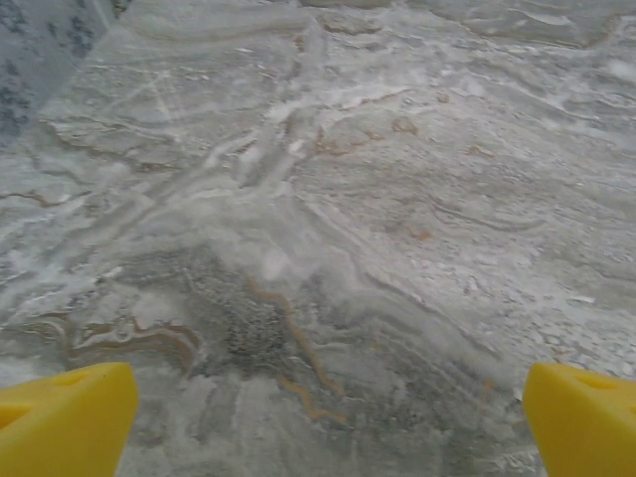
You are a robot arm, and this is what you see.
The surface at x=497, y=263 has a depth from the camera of 16.3 cm.
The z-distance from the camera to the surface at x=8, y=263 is 18.3 cm.
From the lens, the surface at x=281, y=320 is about 15.6 cm away.
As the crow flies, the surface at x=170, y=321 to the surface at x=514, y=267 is 14.3 cm.
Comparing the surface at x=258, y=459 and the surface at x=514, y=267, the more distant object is the surface at x=514, y=267.
